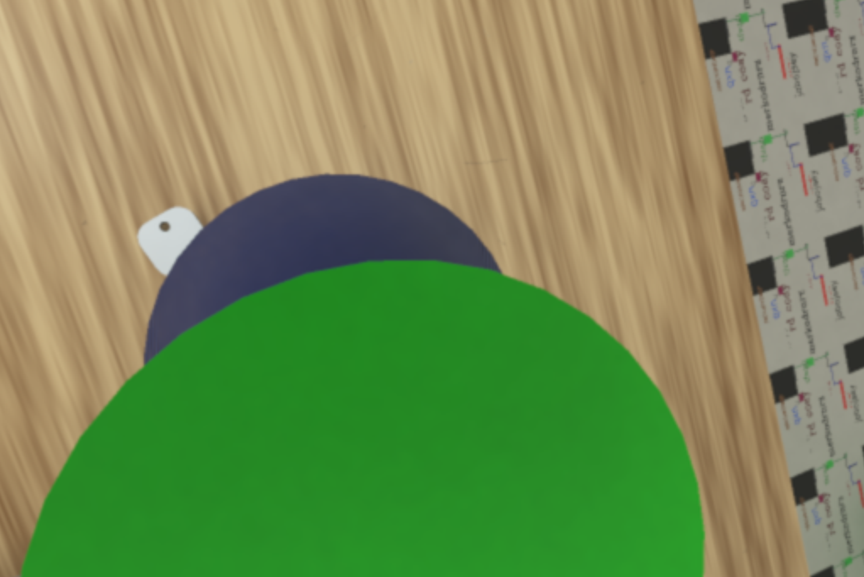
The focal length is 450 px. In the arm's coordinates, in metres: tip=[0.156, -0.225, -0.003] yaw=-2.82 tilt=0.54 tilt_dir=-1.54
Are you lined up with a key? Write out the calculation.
Key: at (171, 239)
Where the gripper would land: (361, 401)
Error right in the picture ≈ -0.074 m
Error up in the picture ≈ 0.068 m
Picture right, in the arm's axes = (cos(yaw), sin(yaw)) = (cos(-2.82), sin(-2.82)) = (-0.949, -0.316)
Picture up, in the arm's axes = (-sin(yaw), cos(yaw)) = (0.316, -0.949)
Move = error right × picture right + error up × picture up = -0.074 × (-0.949, -0.316) + 0.068 × (0.316, -0.949) = (0.092, -0.041) m
Target = tip + move = (0.156, -0.225) + (0.092, -0.041) = (0.248, -0.266) m
Distance to move = √(0.092² + (-0.041)²) = 0.101 m
Lined up (within 0.02 m)? 0.101 ≥ 0.02, so no
